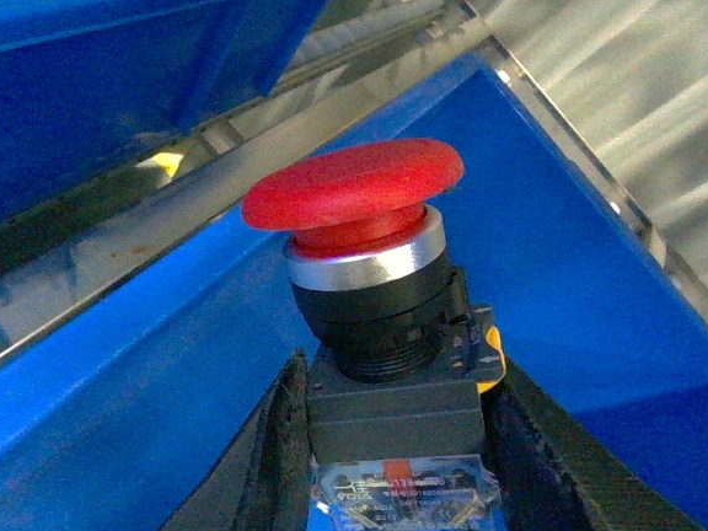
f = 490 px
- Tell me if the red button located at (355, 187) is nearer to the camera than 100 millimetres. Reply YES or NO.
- YES
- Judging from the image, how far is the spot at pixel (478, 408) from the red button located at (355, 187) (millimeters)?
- 42 millimetres
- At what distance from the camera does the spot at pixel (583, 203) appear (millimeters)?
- 369 millimetres
